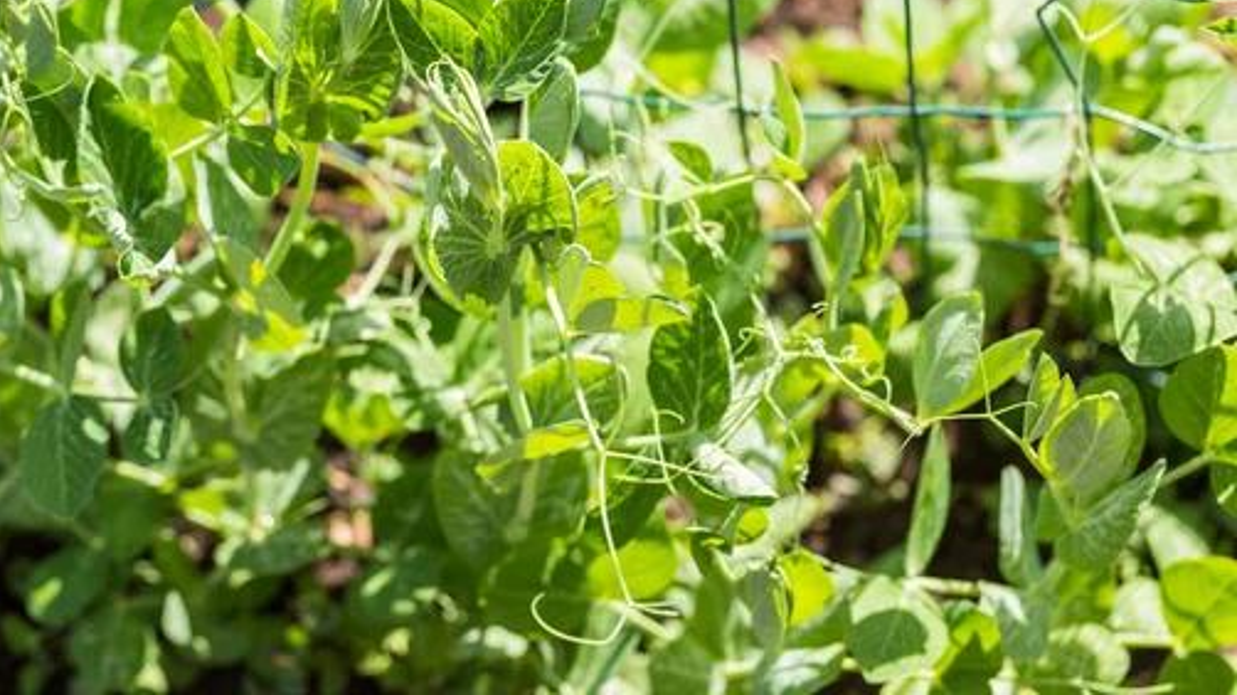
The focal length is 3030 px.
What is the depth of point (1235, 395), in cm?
113.7
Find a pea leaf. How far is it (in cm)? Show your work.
Position in the image: (930, 503)
Opposite edges: (915, 575), (942, 427)
Size in the image = sqrt((942 - 915)^2 + (575 - 427)^2) = 150 px
True size: about 5.9 cm
Depth = focal length * true size / size in the image = 3030 * 5.9 / 150 = 119.2 cm
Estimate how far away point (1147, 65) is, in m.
1.364
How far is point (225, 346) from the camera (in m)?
1.214
